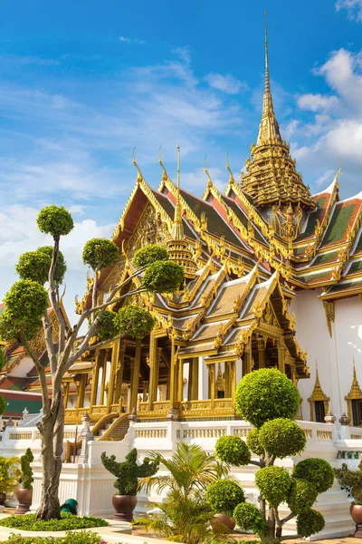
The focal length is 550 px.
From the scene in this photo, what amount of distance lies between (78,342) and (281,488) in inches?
457

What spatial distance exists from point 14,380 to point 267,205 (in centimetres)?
1261

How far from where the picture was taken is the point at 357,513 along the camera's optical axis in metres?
7.59

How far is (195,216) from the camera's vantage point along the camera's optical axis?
1805cm

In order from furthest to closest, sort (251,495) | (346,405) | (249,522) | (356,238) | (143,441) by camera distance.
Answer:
1. (356,238)
2. (346,405)
3. (143,441)
4. (251,495)
5. (249,522)

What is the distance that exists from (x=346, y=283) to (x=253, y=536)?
11169mm

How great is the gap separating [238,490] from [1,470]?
584 centimetres

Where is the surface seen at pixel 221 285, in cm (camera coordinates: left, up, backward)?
(-87, -28, -1193)

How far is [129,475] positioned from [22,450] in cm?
404

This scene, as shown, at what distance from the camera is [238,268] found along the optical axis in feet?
49.1

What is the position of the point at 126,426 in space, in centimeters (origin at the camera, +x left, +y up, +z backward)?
(104, -292, -1049)

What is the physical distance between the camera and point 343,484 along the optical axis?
328 inches

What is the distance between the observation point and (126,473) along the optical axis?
25.8ft

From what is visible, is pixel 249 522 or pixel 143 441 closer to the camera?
pixel 249 522

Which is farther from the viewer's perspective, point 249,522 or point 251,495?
point 251,495

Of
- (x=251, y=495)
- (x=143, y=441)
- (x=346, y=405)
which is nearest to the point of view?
(x=251, y=495)

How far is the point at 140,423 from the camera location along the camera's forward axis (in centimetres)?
967

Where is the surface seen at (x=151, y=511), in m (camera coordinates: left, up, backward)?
(0.45, -3.66, -8.47)

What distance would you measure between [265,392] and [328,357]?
37.6 feet

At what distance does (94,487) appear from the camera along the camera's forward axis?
8461 millimetres

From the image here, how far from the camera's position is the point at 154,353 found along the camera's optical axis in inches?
433

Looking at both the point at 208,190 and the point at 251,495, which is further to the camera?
the point at 208,190

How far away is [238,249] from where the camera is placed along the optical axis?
1822cm
